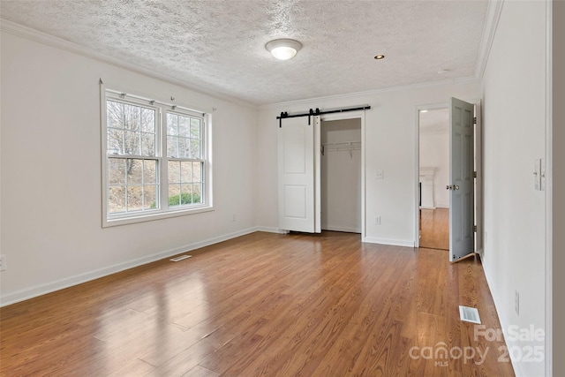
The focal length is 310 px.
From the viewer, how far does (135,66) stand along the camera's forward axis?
3818 mm

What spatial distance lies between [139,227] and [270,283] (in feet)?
6.31

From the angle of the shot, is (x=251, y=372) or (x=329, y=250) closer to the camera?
(x=251, y=372)

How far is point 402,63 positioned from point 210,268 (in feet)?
11.3

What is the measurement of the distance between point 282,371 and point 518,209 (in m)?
1.66

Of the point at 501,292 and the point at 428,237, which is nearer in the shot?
the point at 501,292

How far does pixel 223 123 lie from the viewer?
5414mm

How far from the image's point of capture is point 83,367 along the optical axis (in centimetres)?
185

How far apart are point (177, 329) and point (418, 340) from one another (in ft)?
5.65

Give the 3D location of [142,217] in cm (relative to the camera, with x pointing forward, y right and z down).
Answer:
(399, -181, 38)

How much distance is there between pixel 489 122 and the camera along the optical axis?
3279 millimetres

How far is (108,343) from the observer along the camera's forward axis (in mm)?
2119

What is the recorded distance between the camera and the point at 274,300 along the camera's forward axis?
283 cm

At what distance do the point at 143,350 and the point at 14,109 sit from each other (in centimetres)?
247

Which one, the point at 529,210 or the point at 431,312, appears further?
the point at 431,312

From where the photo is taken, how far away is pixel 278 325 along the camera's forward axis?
7.75 ft

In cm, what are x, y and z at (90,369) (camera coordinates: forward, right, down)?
(183, -113, 107)

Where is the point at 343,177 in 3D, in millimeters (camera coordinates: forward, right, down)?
(6293, 1250, -216)

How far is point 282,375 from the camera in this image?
1764 mm

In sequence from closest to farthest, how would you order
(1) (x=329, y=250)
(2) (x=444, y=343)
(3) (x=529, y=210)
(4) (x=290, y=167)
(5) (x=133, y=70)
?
(3) (x=529, y=210)
(2) (x=444, y=343)
(5) (x=133, y=70)
(1) (x=329, y=250)
(4) (x=290, y=167)

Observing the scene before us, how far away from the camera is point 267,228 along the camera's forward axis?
6.26 metres

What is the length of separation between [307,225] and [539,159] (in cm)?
455

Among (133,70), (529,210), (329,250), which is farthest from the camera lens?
(329,250)
